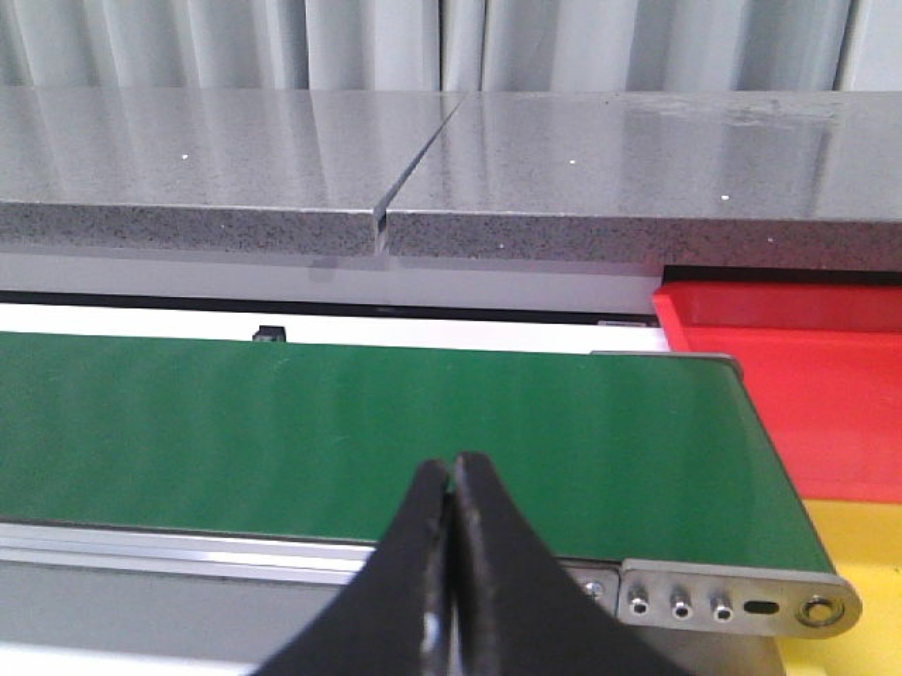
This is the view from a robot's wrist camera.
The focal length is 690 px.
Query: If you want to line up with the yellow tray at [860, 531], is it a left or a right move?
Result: right
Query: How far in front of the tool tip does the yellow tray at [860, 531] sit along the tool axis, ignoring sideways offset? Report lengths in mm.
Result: 177 millimeters
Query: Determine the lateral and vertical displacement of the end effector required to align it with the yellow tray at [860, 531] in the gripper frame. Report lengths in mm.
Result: 190 millimeters right; 137 millimeters down
